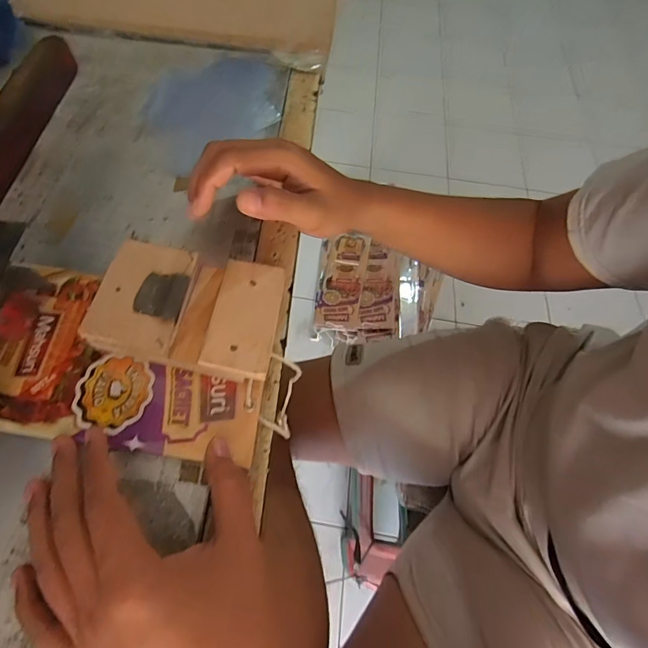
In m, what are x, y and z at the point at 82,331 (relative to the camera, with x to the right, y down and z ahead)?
(-0.166, 0.003, 0.262)

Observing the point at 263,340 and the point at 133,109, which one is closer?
the point at 263,340

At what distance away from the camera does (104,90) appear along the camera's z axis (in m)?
0.381

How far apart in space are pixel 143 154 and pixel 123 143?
0.027 m

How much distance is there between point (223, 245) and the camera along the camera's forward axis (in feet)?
1.107

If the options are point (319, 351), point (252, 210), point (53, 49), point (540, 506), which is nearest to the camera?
point (252, 210)

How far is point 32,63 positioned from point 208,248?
205mm

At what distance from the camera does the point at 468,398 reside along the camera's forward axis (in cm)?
49.7

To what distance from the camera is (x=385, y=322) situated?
125.7cm

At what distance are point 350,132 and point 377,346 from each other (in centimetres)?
159.3

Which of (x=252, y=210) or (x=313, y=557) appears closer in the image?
(x=252, y=210)

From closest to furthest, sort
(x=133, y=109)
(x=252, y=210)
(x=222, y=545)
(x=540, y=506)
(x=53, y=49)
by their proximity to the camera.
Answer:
(x=222, y=545)
(x=252, y=210)
(x=53, y=49)
(x=133, y=109)
(x=540, y=506)

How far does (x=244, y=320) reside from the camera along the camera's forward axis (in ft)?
0.905

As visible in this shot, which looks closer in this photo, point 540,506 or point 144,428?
point 144,428

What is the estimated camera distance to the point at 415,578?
1.530 ft

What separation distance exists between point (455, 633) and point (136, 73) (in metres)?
0.631

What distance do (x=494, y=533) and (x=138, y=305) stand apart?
0.427 m

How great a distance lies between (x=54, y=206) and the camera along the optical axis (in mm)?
330

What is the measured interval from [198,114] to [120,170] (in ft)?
0.326

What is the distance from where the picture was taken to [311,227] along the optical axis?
0.297 meters

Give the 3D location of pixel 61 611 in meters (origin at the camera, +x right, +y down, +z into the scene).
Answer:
(-0.135, 0.142, 0.215)

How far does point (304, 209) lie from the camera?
28.2 centimetres

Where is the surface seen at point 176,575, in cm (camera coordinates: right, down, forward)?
(-7.6, 12.1, 21.4)
